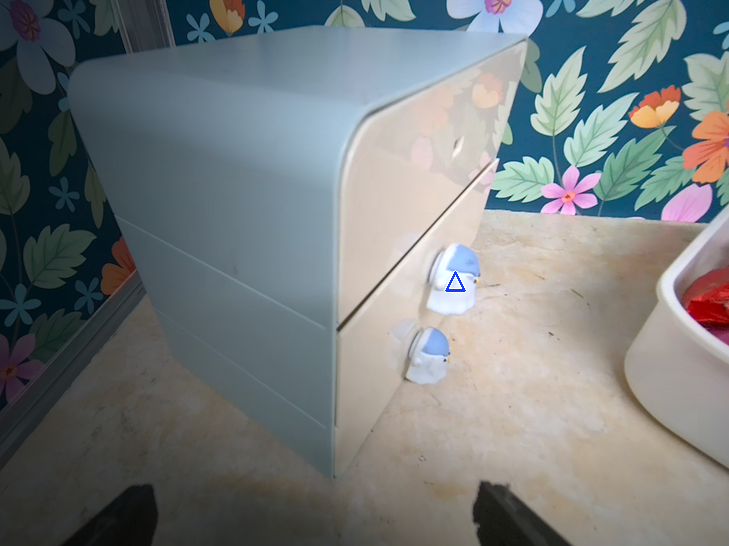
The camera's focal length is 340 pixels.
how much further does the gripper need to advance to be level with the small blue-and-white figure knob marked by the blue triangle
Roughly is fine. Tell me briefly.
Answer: I'd say 9 centimetres.
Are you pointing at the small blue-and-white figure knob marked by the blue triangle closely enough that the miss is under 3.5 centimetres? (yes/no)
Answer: No.
